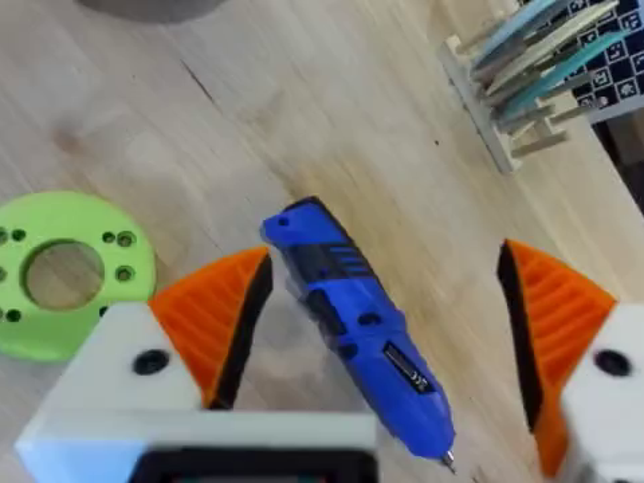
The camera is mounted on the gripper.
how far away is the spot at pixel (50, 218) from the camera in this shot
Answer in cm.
Approximately 26.9 centimeters

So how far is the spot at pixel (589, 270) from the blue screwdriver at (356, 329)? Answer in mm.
Approximately 317 millimeters

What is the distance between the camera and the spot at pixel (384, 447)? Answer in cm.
Approximately 35.8 centimeters

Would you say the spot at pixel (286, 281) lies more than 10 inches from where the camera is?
Yes

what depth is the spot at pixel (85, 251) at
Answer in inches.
Approximately 11.3 inches

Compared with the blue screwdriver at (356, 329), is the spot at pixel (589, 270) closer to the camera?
No

